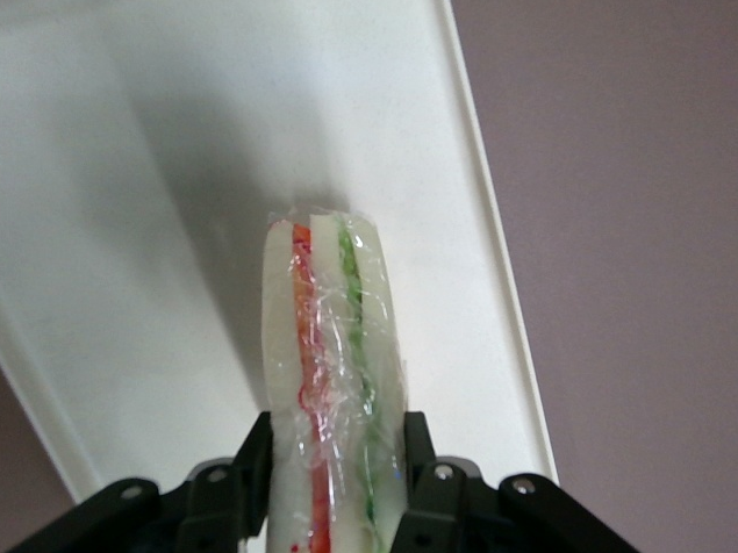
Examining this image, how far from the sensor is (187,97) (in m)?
0.22

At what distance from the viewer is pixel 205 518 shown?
0.282 feet

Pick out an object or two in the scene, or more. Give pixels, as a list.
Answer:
- clear-wrapped sandwich (331, 381)

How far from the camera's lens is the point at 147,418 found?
0.834 feet

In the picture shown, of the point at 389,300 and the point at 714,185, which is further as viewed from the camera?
the point at 714,185

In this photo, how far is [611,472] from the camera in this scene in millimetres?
279

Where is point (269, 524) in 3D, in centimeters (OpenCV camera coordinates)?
(-2.8, 6.9, 12.5)

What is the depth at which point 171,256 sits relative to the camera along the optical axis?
233mm

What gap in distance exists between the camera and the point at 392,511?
12.7 cm

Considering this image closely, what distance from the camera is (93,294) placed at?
23.6 cm

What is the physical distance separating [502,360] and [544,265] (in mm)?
59

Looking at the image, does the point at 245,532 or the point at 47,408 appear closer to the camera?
the point at 245,532

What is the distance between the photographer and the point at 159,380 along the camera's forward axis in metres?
0.25

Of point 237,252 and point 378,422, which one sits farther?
point 237,252

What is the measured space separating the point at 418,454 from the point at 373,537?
2.9 centimetres

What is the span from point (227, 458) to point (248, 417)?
14.5 cm

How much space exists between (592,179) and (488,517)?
19.6 centimetres

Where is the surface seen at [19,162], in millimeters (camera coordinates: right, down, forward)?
(-172, -56, 220)
